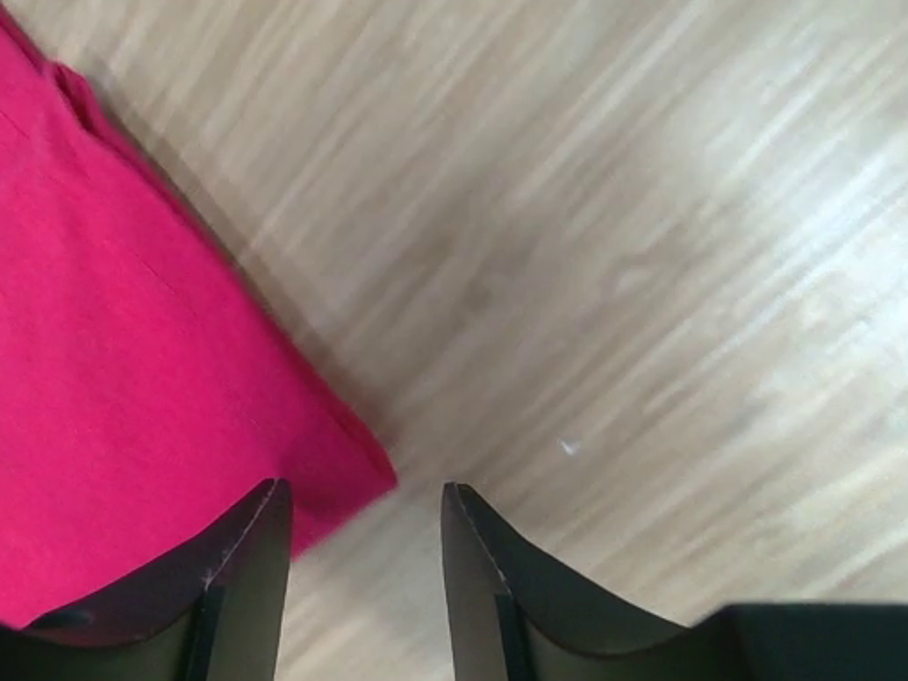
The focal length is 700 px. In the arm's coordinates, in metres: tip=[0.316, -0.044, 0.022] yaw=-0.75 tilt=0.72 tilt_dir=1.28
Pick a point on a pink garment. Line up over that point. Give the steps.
Pink garment: at (47, 384)
Where the gripper would land: (378, 488)
Gap right in the image ≈ -0.091 m
Gap up in the image ≈ 0.017 m
Image right, in the arm's axes = (cos(yaw), sin(yaw)) = (cos(-0.75), sin(-0.75)) = (0.732, -0.682)
Image up, in the arm's axes = (-sin(yaw), cos(yaw)) = (0.682, 0.732)
Move = gap right × image right + gap up × image up = -0.091 × (0.732, -0.682) + 0.017 × (0.682, 0.732) = (-0.055, 0.075) m
Target = tip + move = (0.316, -0.044) + (-0.055, 0.075) = (0.261, 0.031) m
Distance to move = √((-0.055)² + 0.075²) = 0.093 m
Lined up before moving (within 0.02 m)? 0.093 ≥ 0.02, so no
